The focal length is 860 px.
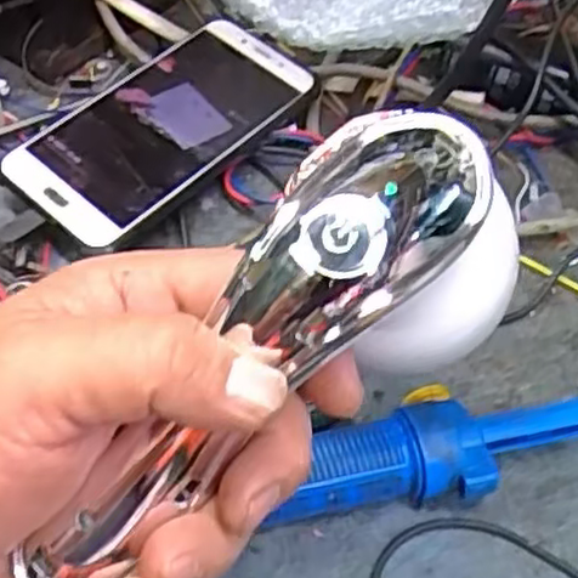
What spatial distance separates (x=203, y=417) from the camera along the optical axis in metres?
0.203

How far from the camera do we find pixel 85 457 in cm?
21.6

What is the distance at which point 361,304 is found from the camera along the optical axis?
219 mm

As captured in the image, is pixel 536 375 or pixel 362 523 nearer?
pixel 362 523

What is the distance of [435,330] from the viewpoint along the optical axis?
251 millimetres

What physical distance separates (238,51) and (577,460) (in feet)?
0.847

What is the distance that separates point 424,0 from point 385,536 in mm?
207

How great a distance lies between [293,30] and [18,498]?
244mm

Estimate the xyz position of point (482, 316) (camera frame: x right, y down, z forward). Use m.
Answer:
(0.058, 0.008, 0.261)

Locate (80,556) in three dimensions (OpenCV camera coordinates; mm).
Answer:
(-56, 71, 232)

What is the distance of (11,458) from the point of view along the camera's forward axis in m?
0.201

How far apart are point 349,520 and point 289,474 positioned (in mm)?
111

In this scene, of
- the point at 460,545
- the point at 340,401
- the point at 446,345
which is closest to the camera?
the point at 340,401

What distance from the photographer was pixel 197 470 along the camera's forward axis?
231 mm

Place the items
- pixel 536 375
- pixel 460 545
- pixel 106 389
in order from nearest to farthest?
1. pixel 106 389
2. pixel 460 545
3. pixel 536 375

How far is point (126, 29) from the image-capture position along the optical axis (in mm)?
467

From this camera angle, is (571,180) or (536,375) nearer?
(536,375)

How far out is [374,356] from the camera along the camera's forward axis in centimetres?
25.7

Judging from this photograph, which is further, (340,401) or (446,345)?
(446,345)

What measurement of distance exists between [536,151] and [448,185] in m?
0.232

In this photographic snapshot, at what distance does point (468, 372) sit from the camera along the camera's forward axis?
371mm

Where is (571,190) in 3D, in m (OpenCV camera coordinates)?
(0.142, -0.050, 0.438)
